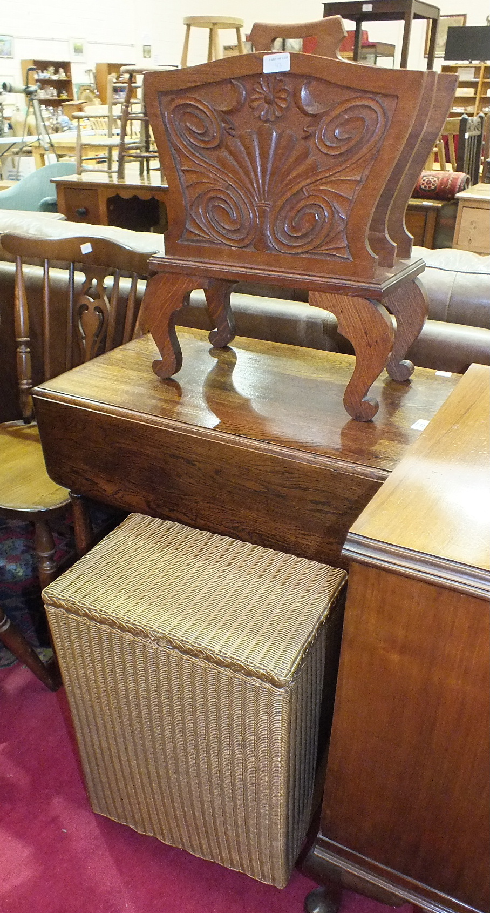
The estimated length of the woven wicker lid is 0.48 meters.
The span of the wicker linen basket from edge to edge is 0.46 meters.
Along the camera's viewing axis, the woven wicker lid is 1.57 meters out.
